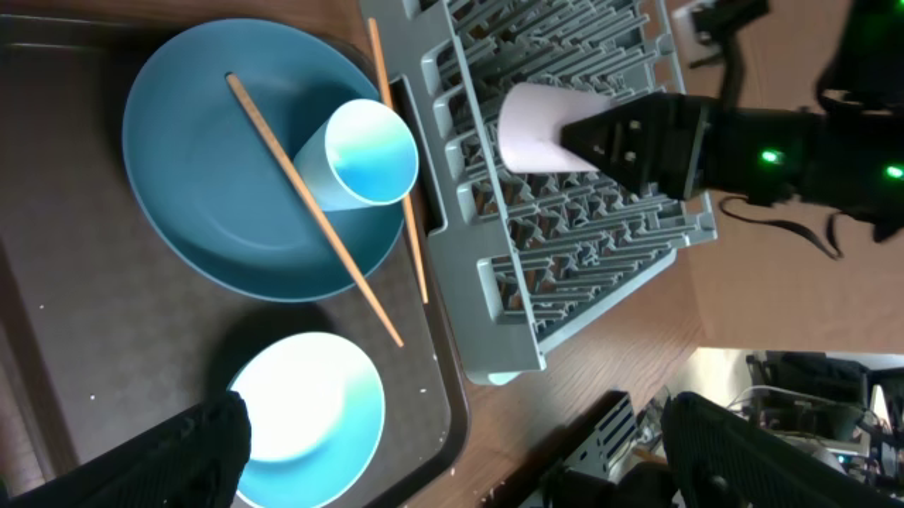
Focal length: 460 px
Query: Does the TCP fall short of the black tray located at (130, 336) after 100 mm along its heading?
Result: Yes.
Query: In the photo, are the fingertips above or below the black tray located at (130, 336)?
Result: Below.
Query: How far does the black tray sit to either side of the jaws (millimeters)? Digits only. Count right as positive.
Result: -208
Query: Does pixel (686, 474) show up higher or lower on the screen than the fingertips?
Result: Lower.
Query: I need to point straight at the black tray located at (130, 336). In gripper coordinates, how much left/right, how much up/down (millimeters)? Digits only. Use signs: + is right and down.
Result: (-208, 103)
